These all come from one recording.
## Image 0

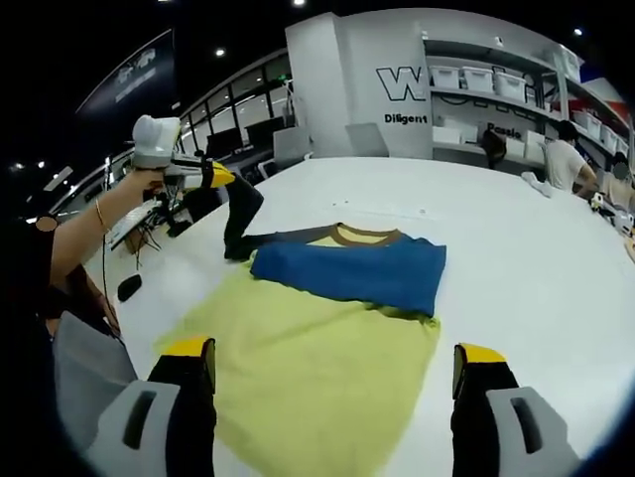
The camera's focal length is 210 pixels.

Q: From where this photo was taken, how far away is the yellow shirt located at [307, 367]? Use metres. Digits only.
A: 0.205
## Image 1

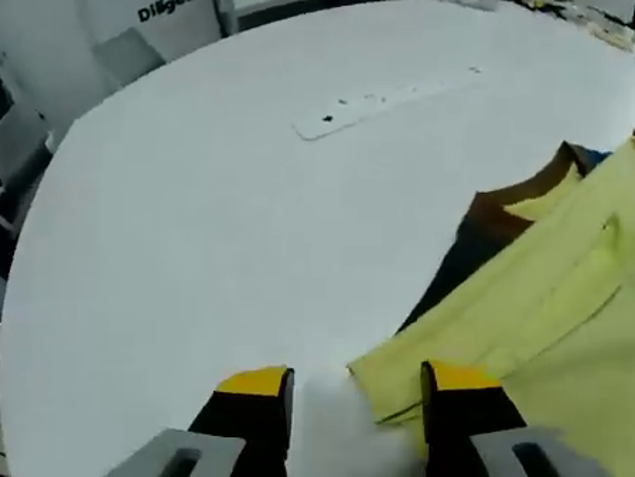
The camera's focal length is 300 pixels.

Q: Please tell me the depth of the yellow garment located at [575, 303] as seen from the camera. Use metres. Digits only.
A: 0.115
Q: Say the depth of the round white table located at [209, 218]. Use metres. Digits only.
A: 0.221
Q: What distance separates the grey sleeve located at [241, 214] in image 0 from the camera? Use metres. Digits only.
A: 0.376
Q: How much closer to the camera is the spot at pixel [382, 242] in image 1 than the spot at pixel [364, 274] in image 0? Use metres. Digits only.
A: 0.121
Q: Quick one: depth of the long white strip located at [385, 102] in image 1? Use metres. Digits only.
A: 0.279
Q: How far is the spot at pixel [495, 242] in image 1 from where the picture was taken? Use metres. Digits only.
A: 0.155
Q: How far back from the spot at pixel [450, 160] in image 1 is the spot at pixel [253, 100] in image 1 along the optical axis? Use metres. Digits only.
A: 0.121
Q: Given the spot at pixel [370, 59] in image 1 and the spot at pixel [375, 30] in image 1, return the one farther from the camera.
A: spot at pixel [375, 30] in image 1
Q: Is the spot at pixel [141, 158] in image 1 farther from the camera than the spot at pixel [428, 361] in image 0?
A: Yes
